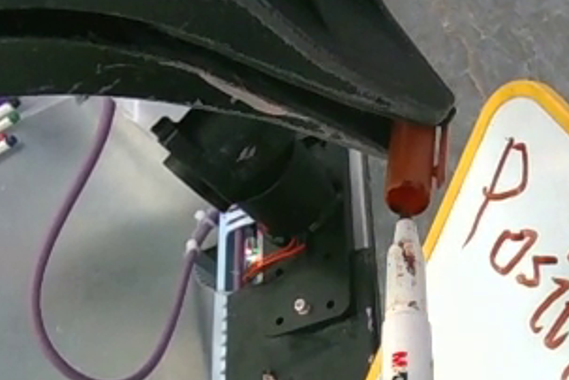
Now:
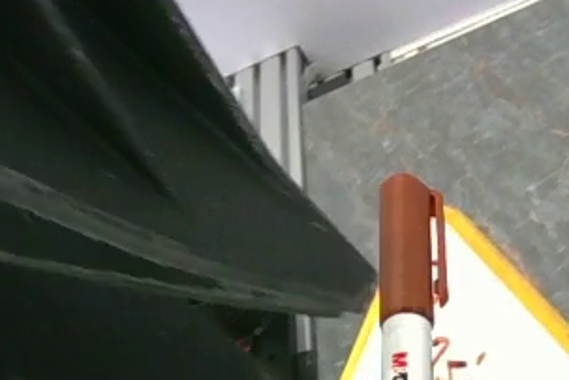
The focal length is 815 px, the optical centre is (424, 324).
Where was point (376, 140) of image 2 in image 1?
[435, 20]
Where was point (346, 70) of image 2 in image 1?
out of view
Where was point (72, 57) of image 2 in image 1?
moved
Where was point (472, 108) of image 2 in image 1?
out of view
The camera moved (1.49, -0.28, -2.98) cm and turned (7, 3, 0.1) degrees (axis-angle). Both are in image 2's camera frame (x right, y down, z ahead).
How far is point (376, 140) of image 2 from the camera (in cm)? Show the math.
Match in image 1: (435, 20)
Lens distortion: small
Without the rotation = (435, 20) rotated by (-7, -3, -0.1) degrees = (392, 129)
Disparity in x = 392 - 376 = 16 px
Pixels from centre = 392 - 424 = -32 px
Depth = (focal length * move right - pixels from centre * move ahead) / disparity = (815 * 1.49 - (-32) * (-2.98)) / 16 = (1214.35 - 95.36) / 16 = 1118.99 / 16 = 69.9 cm
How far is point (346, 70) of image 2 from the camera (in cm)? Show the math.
Match in image 1: out of view, so can't triangulate
Depth: about 78.6 cm
